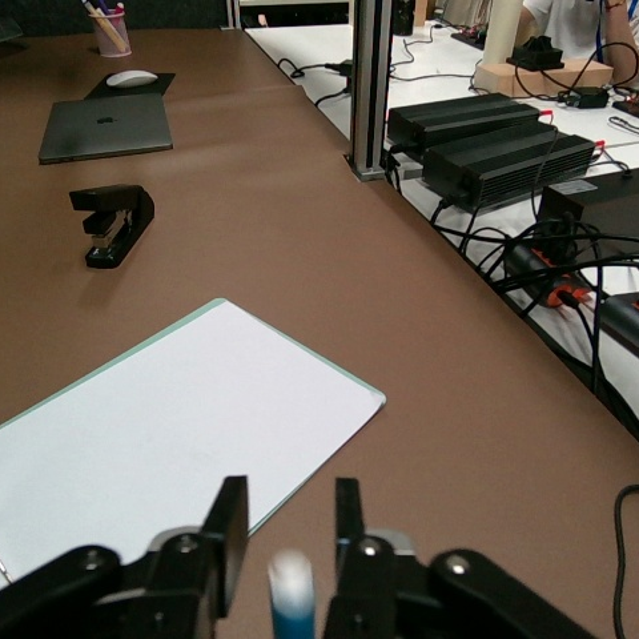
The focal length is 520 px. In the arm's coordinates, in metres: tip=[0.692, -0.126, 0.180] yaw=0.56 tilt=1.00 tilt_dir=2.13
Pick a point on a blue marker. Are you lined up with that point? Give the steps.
Blue marker: at (290, 571)
Going straight down, the gripper lands at: (298, 561)
Gap right in the picture ≈ 0.002 m
Gap up in the picture ≈ -0.027 m
Picture right, in the arm's axes = (cos(yaw), sin(yaw)) = (cos(0.56), sin(0.56)) = (0.847, 0.531)
Picture up, in the arm's axes = (-sin(yaw), cos(yaw)) = (-0.531, 0.847)
Move = gap right × picture right + gap up × picture up = 0.002 × (0.847, 0.531) + (-0.027) × (-0.531, 0.847) = (0.016, -0.022) m
New position = tip + move = (0.692, -0.126) + (0.016, -0.022) = (0.708, -0.148) m
Distance to move = √(0.016² + (-0.022)²) = 0.027 m
Lined up (within 0.02 m)? 0.027 ≥ 0.02, so no
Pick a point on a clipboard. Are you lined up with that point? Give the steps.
Clipboard: at (119, 459)
Going straight down, the gripper lands at: (298, 561)
Gap right in the picture ≈ -0.146 m
Gap up in the picture ≈ 0.147 m
Picture right, in the arm's axes = (cos(yaw), sin(yaw)) = (cos(0.56), sin(0.56)) = (0.847, 0.531)
Picture up, in the arm's axes = (-sin(yaw), cos(yaw)) = (-0.531, 0.847)
Move = gap right × picture right + gap up × picture up = -0.146 × (0.847, 0.531) + 0.147 × (-0.531, 0.847) = (-0.202, 0.047) m
New position = tip + move = (0.692, -0.126) + (-0.202, 0.047) = (0.490, -0.079) m
Distance to move = √((-0.202)² + 0.047²) = 0.207 m
Lined up (within 0.02 m)? 0.207 ≥ 0.02, so no
